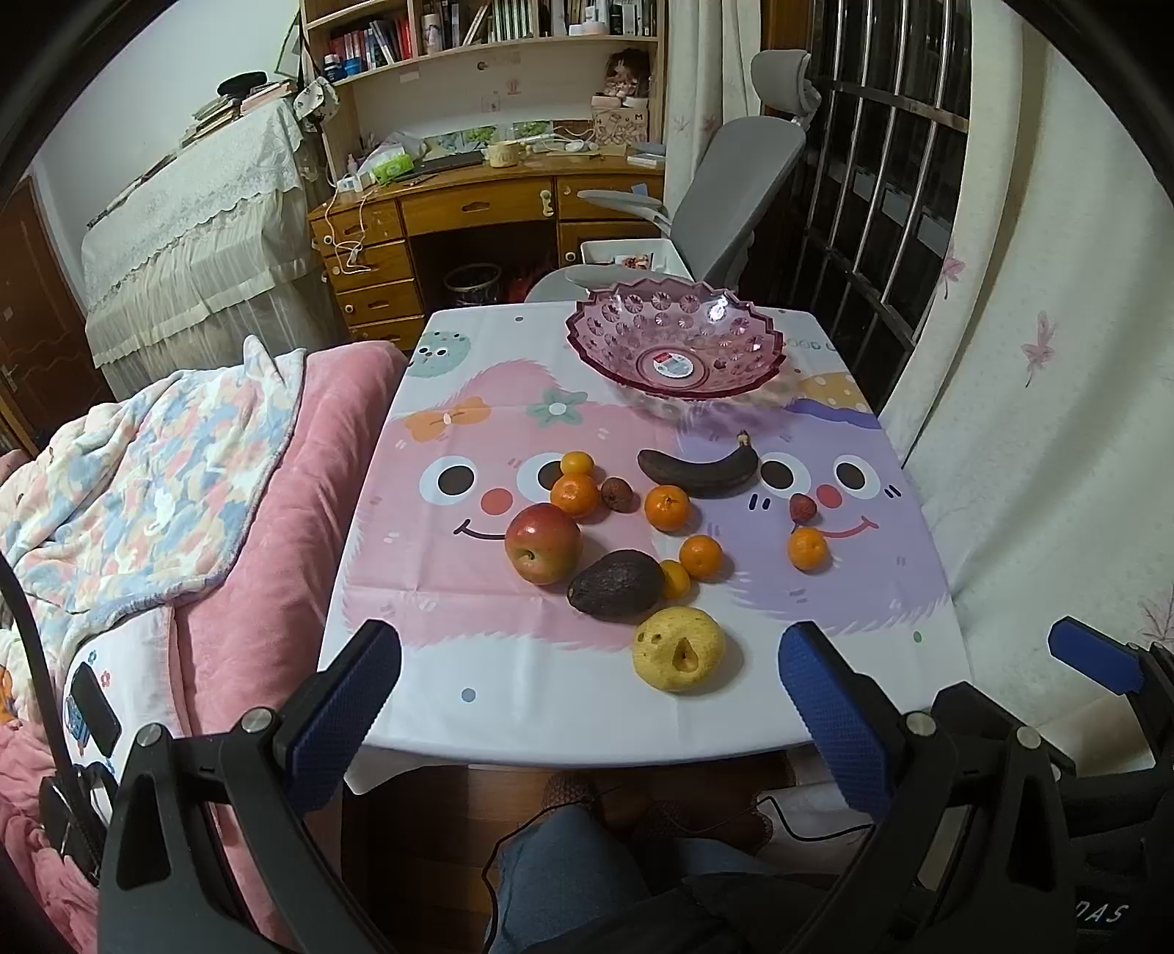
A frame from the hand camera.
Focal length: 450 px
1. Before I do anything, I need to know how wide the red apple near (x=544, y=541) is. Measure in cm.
6.6
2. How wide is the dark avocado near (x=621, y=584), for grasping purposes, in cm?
5.4
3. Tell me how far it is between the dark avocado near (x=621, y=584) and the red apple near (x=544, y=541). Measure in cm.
7.3
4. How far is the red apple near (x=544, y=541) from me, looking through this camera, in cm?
37.2
